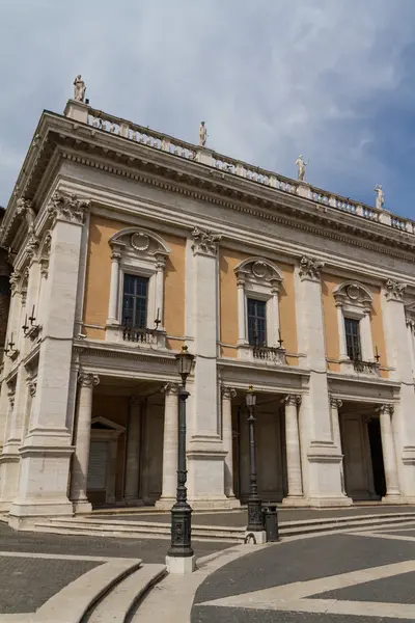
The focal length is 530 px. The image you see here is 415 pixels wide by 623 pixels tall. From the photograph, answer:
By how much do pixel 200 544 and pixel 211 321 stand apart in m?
9.84

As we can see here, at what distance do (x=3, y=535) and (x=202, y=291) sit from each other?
1111 cm

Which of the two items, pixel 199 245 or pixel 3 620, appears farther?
pixel 199 245

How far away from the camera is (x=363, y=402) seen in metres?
24.6

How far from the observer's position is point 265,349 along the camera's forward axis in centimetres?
2238

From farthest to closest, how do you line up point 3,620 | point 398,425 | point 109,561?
point 398,425, point 109,561, point 3,620

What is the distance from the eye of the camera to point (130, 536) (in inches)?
556

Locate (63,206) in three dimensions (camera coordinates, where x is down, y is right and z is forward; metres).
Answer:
(-3.77, -5.15, 19.12)

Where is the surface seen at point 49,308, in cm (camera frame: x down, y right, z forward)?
(-9, -537, 1812)

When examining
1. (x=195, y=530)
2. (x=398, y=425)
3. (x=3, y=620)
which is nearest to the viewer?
(x=3, y=620)

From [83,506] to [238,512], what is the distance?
5.42m

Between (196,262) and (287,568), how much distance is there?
14.0 meters

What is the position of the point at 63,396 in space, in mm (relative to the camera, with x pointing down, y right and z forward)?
(2763, -4695, 17438)

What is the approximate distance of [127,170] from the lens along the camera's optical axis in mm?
20781

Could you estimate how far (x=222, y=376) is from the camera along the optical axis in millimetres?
21016

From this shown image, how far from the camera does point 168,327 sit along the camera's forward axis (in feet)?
67.4

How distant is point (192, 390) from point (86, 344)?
14.4 ft

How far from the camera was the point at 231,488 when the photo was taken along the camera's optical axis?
19.8 meters

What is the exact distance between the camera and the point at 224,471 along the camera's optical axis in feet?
64.6

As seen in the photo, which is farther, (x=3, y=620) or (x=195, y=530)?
(x=195, y=530)

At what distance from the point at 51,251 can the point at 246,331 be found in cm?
840

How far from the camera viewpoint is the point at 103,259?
19875mm

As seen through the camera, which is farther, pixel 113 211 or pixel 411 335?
pixel 411 335
